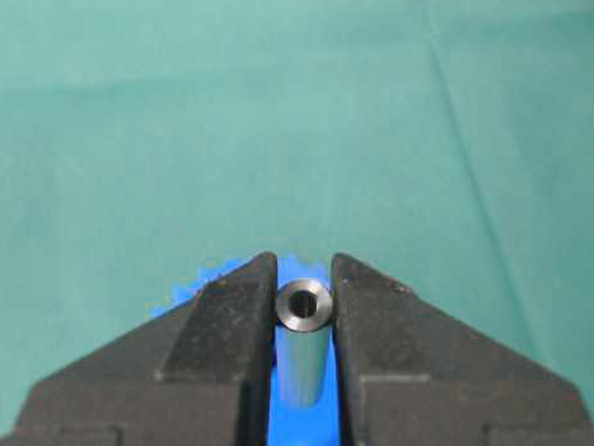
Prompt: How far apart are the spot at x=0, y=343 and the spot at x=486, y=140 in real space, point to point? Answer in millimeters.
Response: Straight line: 196 mm.

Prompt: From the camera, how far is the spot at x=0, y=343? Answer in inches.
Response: Looks like 11.1 in.

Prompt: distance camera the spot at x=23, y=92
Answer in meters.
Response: Its depth is about 0.345 m.

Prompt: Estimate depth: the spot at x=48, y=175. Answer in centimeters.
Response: It's roughly 32.2 cm from the lens.

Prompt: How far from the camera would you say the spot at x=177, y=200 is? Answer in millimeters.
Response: 314 mm from the camera.

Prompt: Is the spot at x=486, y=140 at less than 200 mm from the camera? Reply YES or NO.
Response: NO

